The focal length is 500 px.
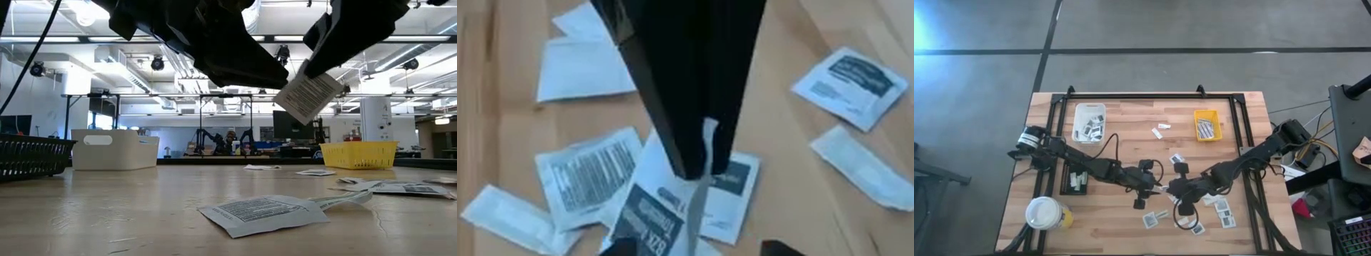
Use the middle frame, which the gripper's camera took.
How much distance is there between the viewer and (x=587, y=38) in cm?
32.9

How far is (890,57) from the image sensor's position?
32.1cm

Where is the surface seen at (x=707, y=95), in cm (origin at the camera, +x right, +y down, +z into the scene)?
(0.5, -0.7, 10.9)

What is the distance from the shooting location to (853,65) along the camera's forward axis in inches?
12.24

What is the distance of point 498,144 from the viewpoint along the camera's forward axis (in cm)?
26.7

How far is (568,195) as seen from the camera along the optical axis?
24.4cm

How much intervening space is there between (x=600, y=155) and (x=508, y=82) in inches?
3.39

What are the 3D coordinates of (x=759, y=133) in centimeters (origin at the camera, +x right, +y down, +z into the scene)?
(4.0, 0.4, 27.5)

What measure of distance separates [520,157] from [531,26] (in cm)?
11.6

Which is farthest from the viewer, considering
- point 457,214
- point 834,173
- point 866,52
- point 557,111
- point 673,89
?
point 866,52

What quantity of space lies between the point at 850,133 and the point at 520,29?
221mm

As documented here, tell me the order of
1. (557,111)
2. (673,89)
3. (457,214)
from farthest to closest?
(557,111), (457,214), (673,89)

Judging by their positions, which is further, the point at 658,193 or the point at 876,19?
the point at 876,19

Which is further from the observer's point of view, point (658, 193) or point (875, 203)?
point (875, 203)

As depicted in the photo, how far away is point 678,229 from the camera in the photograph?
11.3 cm

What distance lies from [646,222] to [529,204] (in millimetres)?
138

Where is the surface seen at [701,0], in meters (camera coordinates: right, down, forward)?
(0.003, -0.026, 0.107)

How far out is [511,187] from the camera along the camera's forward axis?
0.247 meters

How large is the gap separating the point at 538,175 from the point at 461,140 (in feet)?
0.178

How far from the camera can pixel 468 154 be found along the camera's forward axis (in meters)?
0.262

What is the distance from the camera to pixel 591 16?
347 mm

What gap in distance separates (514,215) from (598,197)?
4.2 cm
